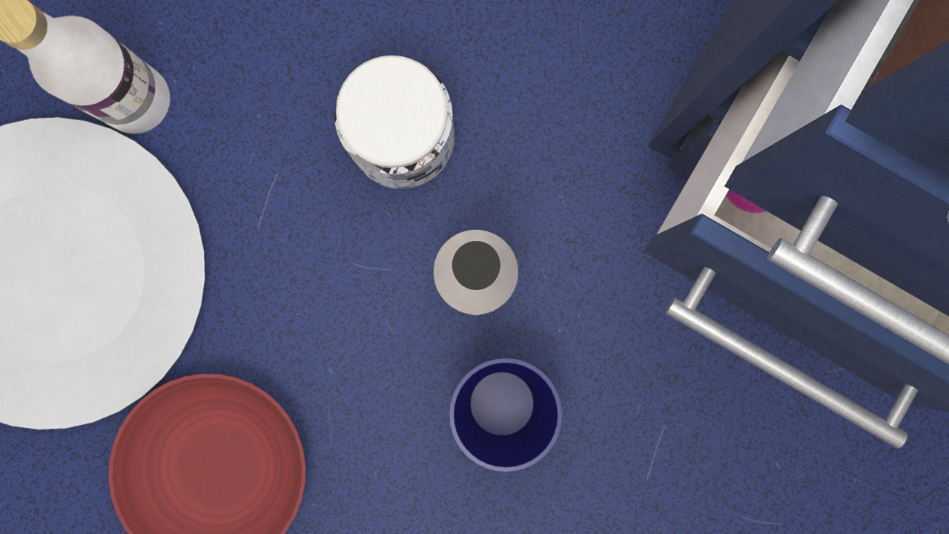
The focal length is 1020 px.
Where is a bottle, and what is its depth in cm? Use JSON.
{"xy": [475, 272], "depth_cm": 63.0}
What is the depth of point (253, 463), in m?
0.849
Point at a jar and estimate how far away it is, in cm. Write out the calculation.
Position in the image: (396, 122)
Opposite edges: (336, 128), (452, 116)
Size in the image = sqrt((452 - 336)^2 + (128 - 116)^2) = 117 px
Real size ≈ 8.6 cm
Depth = focal length * real size / size in the image = 1020 * 8.6 / 117 = 75.0 cm
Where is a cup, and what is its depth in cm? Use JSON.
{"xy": [506, 414], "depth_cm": 85.2}
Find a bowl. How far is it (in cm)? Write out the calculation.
Position in the image: (207, 460)
Opposite edges: (111, 453), (303, 453)
Size in the image = 303 - 111 = 192 px
Real size ≈ 15.3 cm
Depth = focal length * real size / size in the image = 1020 * 15.3 / 192 = 81.3 cm
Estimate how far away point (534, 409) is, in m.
0.842
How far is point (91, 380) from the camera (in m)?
0.846
